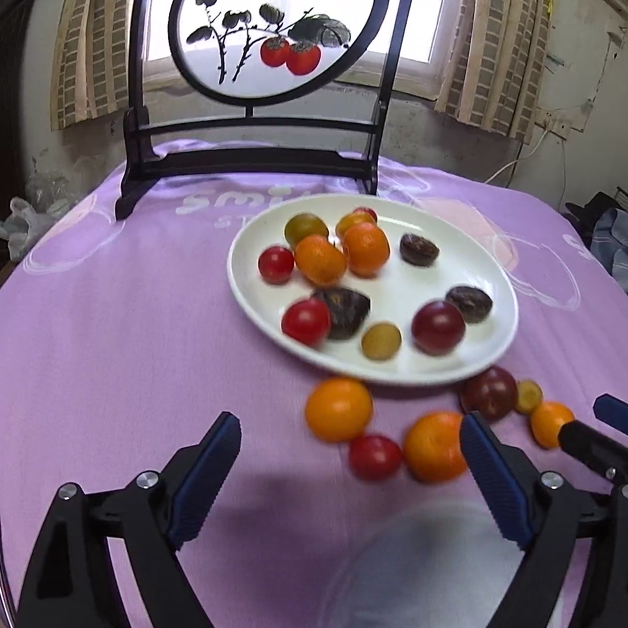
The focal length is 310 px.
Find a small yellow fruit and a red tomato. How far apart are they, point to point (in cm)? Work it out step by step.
Small yellow fruit: at (381, 341), depth ≈ 20.7 cm
Red tomato: at (305, 321), depth ≈ 18.6 cm
Difference in the image plane ≈ 4.9 cm
Depth difference = 20.7 − 18.6 = 2.1 cm
Total distance = √(difference in the image plane² + depth difference²) = √(4.9² + 2.1²) = 5.3 cm
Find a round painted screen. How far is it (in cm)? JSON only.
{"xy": [273, 72], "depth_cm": 26.9}
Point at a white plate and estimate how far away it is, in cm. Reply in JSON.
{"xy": [500, 304], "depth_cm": 26.3}
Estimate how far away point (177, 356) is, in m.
0.201
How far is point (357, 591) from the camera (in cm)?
12.4
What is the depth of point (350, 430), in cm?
16.5
